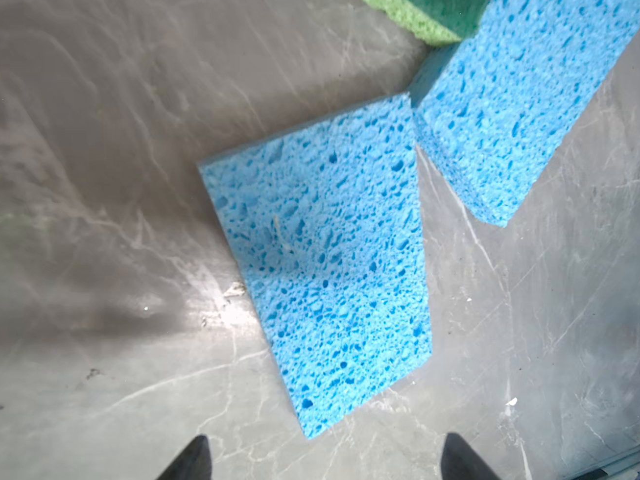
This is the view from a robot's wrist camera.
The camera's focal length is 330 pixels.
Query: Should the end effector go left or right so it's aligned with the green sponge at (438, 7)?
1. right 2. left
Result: 1
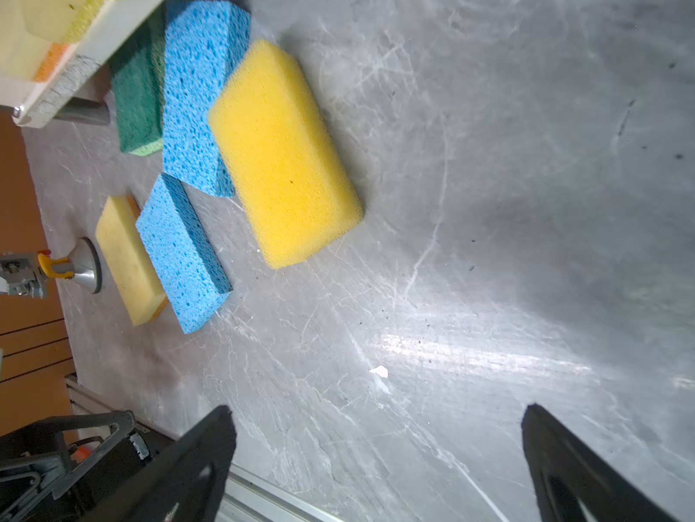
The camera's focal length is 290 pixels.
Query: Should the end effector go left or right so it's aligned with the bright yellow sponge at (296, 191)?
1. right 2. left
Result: 2
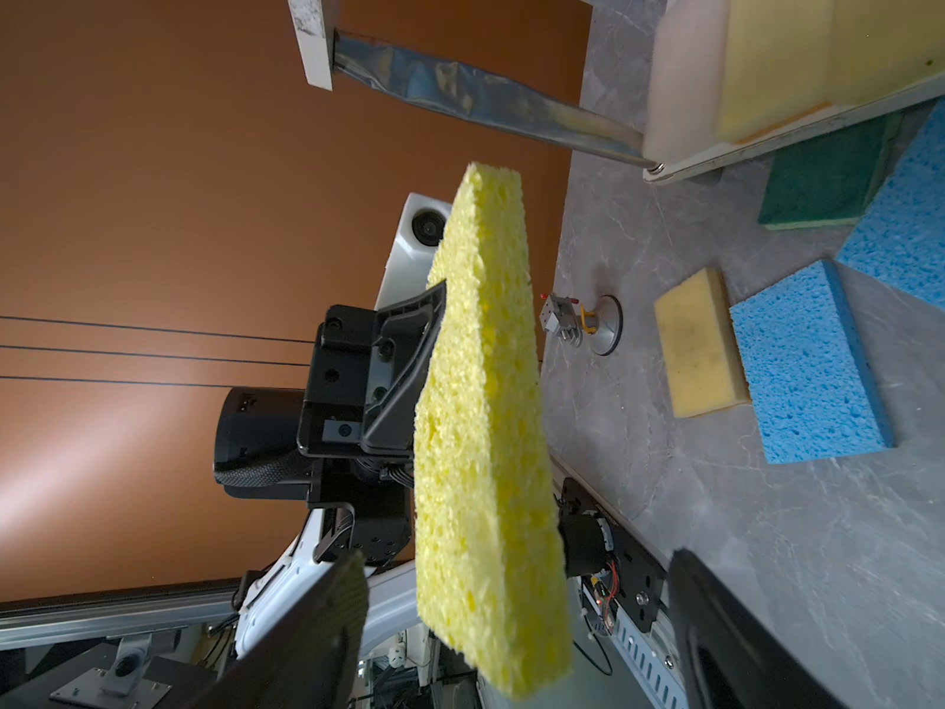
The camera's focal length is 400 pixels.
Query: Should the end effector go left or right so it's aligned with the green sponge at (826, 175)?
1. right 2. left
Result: 1
